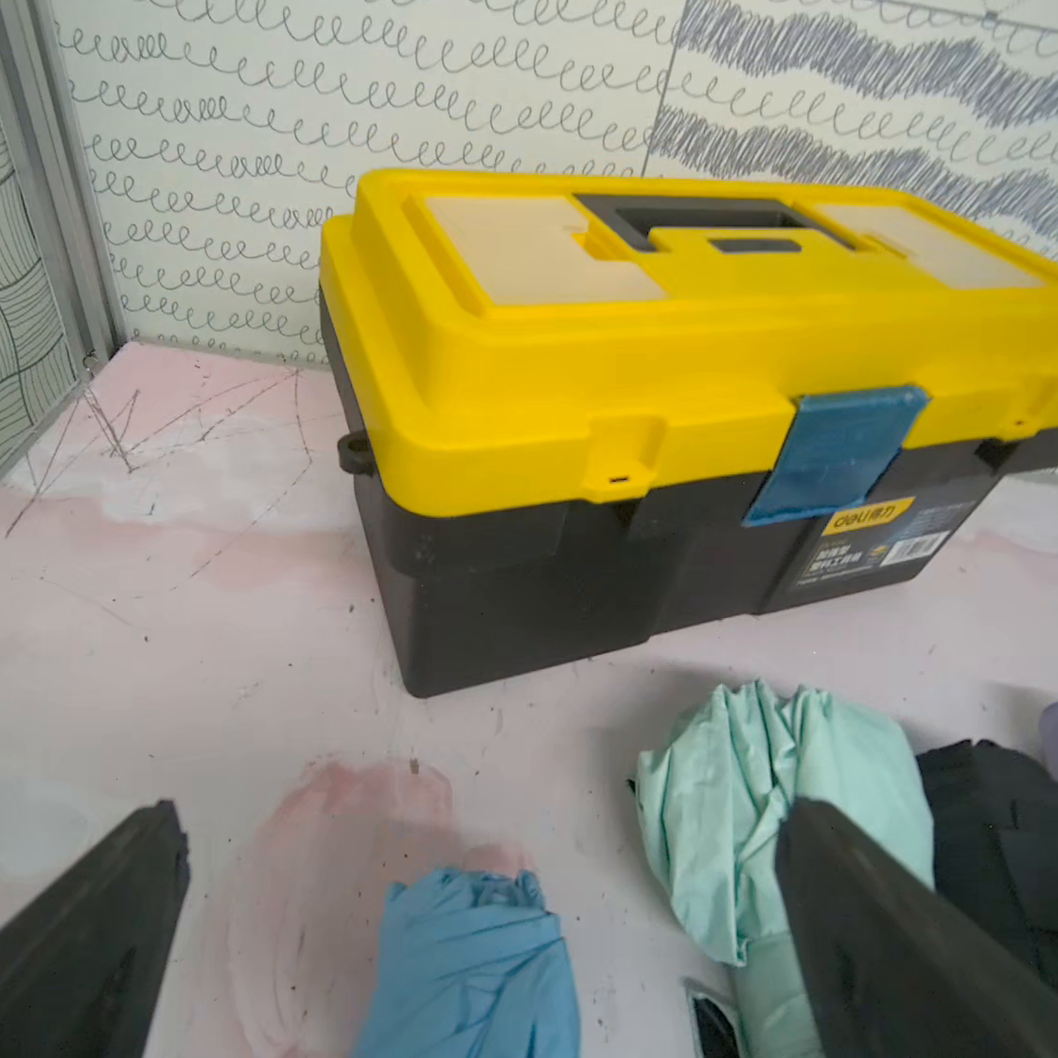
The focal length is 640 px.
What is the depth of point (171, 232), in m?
0.471
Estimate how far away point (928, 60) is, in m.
0.379
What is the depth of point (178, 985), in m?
0.215
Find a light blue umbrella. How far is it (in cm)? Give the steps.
Location: (472, 962)
Edge pixels: (378, 966), (572, 966)
Size in pixels = 572 − 378 = 194 px
Real size ≈ 5.8 cm
Depth = focal length × real size ÷ size in pixels = 640 × 5.8 ÷ 194 = 19.1 cm
